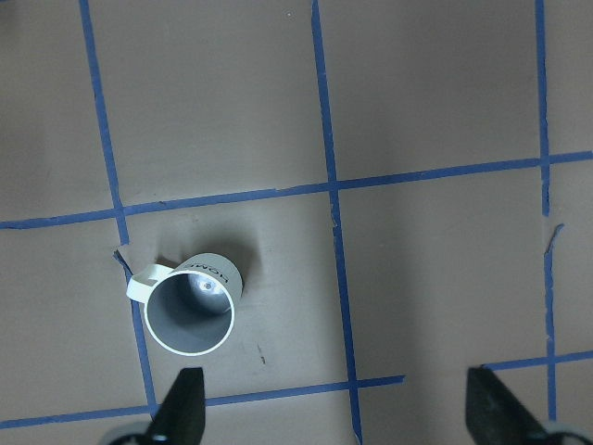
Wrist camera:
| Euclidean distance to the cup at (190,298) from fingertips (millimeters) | 363 |
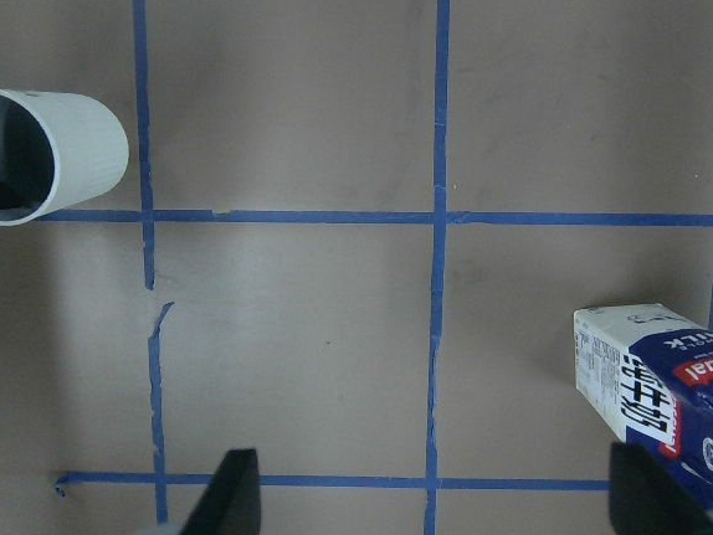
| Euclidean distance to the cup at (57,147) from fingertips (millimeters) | 318 |
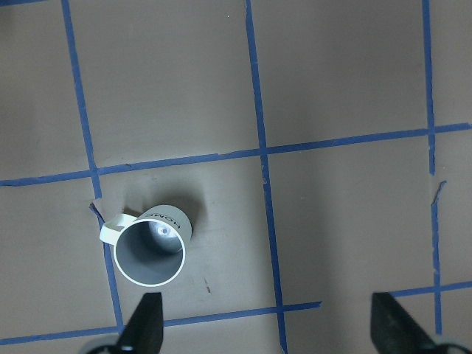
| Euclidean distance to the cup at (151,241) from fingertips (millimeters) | 364 |
